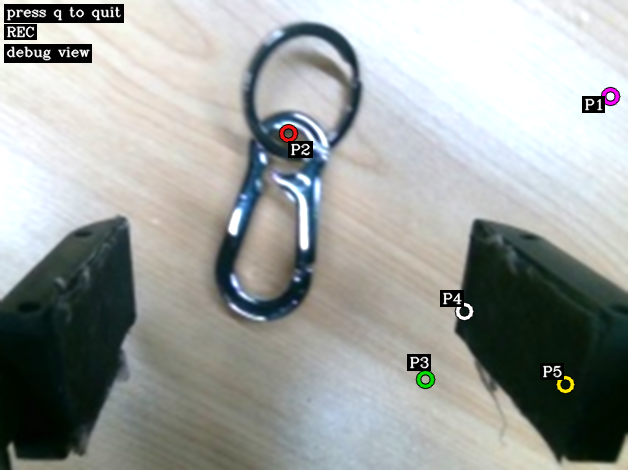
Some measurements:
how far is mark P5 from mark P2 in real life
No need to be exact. 7 cm
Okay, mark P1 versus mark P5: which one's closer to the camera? mark P5
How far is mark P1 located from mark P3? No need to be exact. 9 cm
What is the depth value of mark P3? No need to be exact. 14 cm
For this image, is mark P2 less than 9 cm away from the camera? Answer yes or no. no
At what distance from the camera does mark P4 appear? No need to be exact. 10 cm
